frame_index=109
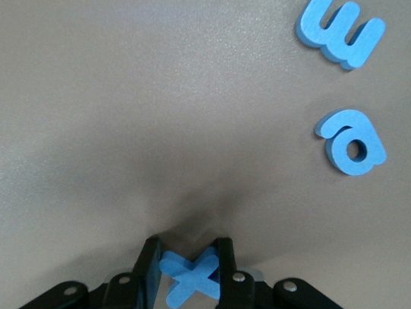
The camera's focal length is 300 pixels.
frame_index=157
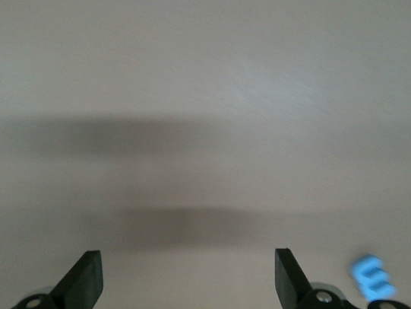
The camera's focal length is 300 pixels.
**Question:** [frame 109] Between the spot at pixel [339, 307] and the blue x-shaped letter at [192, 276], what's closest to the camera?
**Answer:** the spot at pixel [339, 307]

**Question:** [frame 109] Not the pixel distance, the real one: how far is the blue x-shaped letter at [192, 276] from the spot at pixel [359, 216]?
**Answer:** about 9.1 cm

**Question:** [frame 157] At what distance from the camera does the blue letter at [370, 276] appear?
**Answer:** about 25.3 cm

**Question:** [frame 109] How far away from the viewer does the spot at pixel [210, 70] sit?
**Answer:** about 13.8 cm

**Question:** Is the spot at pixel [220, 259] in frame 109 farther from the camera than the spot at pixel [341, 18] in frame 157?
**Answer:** nope

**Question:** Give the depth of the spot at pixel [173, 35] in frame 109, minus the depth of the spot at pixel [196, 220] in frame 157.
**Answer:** -10.5 cm

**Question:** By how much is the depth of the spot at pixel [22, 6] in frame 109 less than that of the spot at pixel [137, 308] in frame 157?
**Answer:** 11.7 cm

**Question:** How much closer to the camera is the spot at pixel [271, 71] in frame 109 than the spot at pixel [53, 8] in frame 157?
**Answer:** 7.7 cm

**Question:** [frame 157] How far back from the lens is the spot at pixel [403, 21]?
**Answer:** about 22.5 cm

